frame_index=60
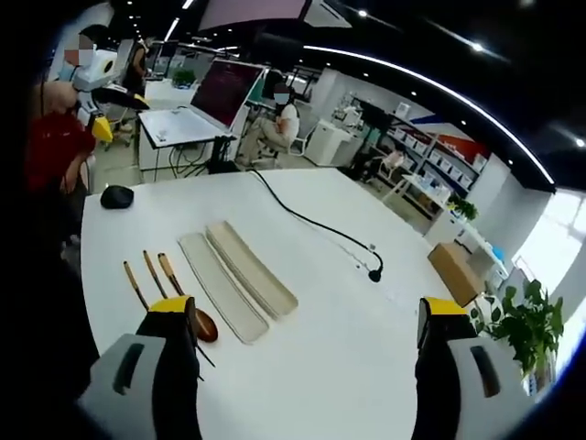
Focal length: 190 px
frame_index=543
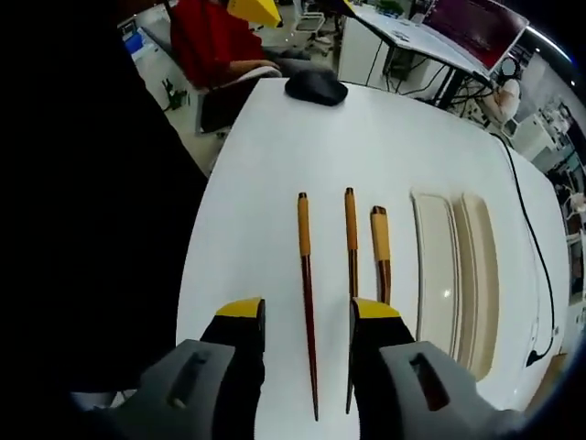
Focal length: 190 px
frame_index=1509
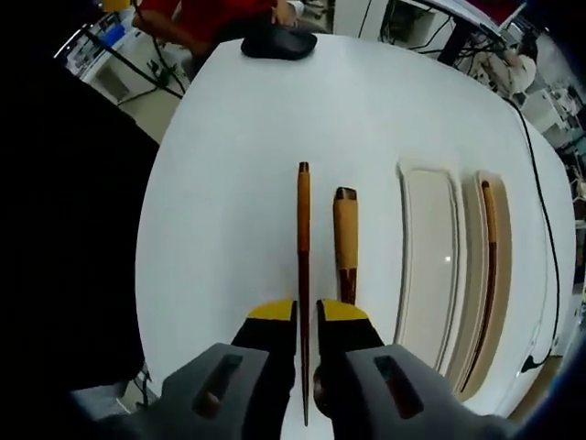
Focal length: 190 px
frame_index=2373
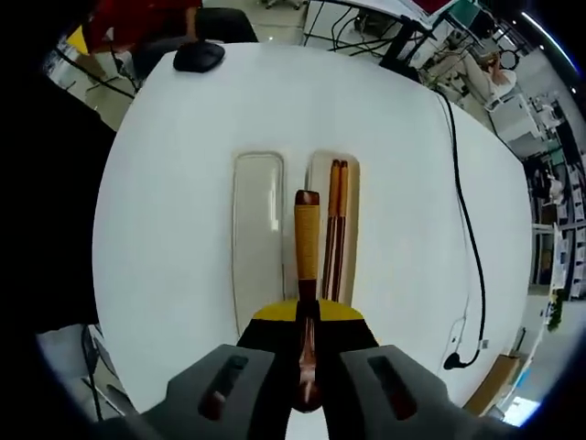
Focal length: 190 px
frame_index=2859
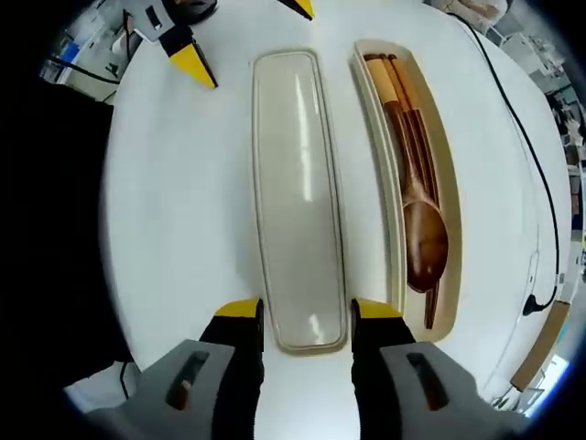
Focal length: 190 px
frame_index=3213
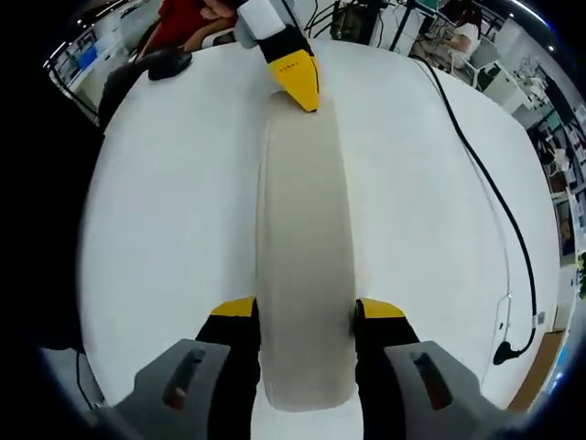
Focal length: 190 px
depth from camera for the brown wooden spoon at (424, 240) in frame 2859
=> 4.1 in
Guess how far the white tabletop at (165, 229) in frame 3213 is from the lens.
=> 5.3 in
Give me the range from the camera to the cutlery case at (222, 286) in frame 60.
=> 11.8 in
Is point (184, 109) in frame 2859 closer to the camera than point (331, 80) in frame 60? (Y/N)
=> Y
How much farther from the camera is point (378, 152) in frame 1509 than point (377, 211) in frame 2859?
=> 0.9 in
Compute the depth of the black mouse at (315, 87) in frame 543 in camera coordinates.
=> 9.7 in
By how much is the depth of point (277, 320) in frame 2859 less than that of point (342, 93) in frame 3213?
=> 2.7 in
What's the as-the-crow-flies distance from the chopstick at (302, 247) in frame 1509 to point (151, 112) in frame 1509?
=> 74.4 in
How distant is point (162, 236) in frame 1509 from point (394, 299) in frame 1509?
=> 7.5 in
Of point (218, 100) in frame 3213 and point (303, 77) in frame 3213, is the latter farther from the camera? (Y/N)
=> N
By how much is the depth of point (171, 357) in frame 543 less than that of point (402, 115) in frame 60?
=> 152.5 in
